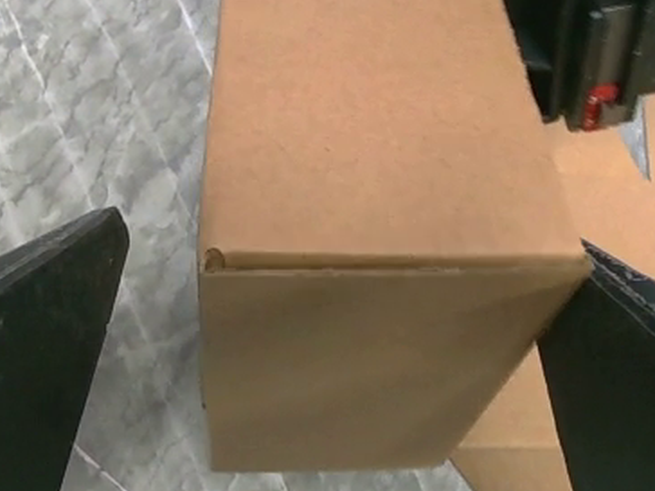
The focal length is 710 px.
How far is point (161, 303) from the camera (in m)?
0.264
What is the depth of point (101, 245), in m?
0.137
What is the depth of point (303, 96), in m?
0.123
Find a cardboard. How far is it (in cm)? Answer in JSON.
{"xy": [393, 252], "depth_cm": 10.6}
